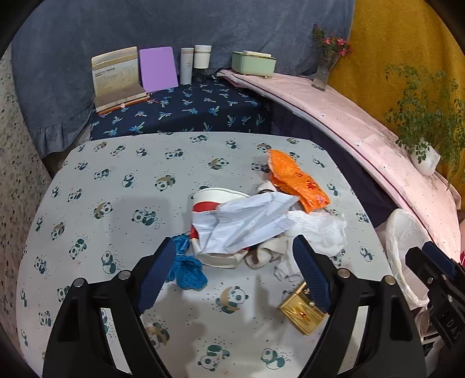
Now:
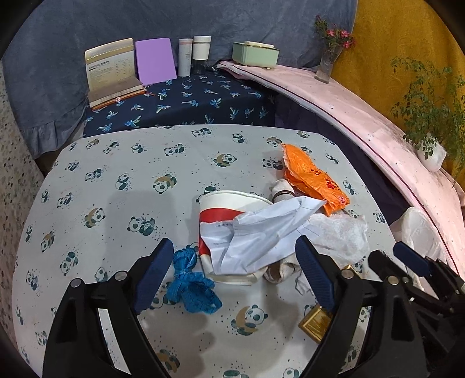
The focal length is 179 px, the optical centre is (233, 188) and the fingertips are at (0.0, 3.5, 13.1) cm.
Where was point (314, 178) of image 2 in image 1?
[295, 180]
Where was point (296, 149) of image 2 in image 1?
[283, 154]
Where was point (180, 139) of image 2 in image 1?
[179, 144]
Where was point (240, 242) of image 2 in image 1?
[222, 227]
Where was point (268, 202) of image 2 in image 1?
[248, 197]
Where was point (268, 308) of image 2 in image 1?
[249, 290]
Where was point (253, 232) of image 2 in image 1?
[234, 220]
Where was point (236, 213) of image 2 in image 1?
[221, 204]
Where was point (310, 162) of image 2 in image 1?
[296, 166]
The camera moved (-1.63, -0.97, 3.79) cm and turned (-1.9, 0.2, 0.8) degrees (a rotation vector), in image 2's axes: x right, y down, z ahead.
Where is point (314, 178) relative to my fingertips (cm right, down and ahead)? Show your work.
Same point in image 1: (295, 180)
Lens distortion: too large to triangulate
Depth: about 22.9 cm
Right of the camera: about 11.2 cm
Down from the camera: about -1.4 cm
From the fingertips = (right, down, depth) - fingertips = (11.2, -1.4, 22.9) - (0.0, 3.5, 13.1) = (11.2, -4.9, 9.8) cm
Between the fingers? no
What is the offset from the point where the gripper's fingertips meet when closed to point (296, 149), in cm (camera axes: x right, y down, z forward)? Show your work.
Same point in image 1: (283, 154)
Lens distortion: too large to triangulate
Depth: about 28.0 cm
Right of the camera: about 10.6 cm
Down from the camera: about -6.6 cm
From the fingertips = (right, down, depth) - fingertips = (10.6, -6.6, 28.0) - (0.0, 3.5, 13.1) = (10.6, -10.1, 14.9) cm
Between the fingers? no
